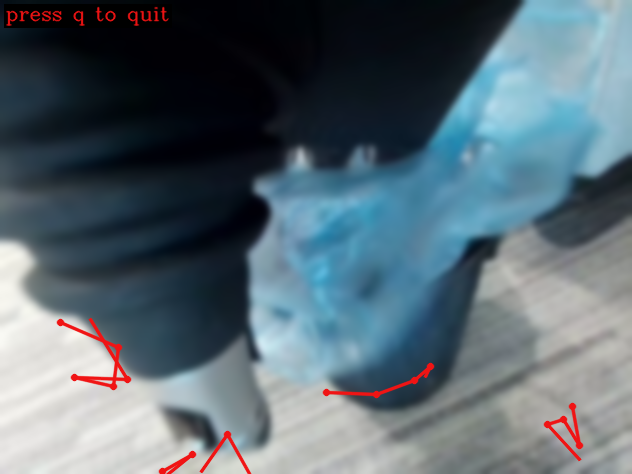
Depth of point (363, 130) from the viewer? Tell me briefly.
Looks like 0.079 m.
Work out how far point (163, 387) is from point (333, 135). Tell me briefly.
Somewhere around 0.096 m.
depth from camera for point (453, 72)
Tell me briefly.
Approximately 0.062 m.
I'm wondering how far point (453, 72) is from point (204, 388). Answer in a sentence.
They're about 0.114 m apart.
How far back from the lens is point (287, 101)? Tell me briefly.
Looks like 0.056 m.
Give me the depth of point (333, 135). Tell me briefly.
Looks like 0.078 m.
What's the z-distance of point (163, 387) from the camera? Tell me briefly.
0.099 m.
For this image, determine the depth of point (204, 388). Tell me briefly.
Roughly 0.102 m.
